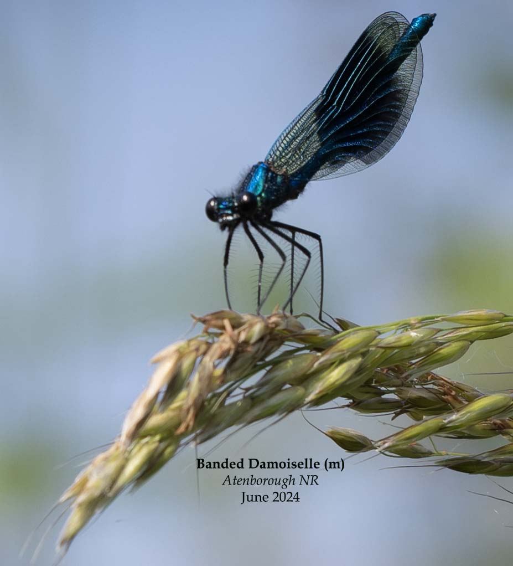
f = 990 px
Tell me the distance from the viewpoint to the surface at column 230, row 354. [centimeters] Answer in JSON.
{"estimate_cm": 7.3}
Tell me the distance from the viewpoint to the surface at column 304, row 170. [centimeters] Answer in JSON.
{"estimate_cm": 11.1}
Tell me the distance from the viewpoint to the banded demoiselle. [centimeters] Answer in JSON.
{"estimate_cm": 11.3}
